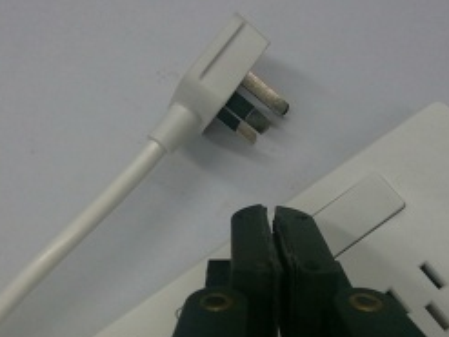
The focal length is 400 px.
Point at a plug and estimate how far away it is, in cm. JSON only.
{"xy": [206, 99], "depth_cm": 13.0}
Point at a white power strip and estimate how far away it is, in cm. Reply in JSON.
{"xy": [448, 234], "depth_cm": 11.1}
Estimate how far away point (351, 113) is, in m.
0.16
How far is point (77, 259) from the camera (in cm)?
15.1
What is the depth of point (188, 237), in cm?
14.8
